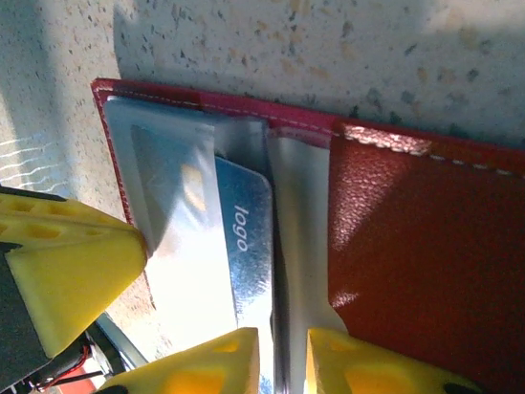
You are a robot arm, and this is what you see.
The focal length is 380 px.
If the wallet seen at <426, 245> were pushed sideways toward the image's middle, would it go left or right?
left
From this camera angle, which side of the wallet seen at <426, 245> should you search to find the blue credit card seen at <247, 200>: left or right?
left
